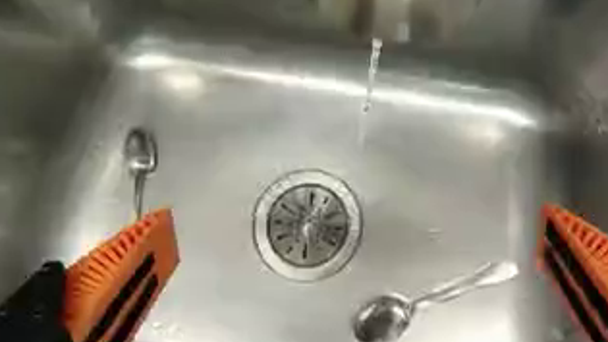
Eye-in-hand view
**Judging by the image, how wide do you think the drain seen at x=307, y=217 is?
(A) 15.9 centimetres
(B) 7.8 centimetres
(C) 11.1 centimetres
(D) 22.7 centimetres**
(C)

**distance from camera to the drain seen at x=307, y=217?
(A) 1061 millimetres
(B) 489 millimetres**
(B)

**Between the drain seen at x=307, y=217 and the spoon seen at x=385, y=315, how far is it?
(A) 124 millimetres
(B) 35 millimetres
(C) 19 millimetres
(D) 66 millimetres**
(A)

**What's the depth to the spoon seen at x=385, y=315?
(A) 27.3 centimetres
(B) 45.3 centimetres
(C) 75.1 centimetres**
(B)

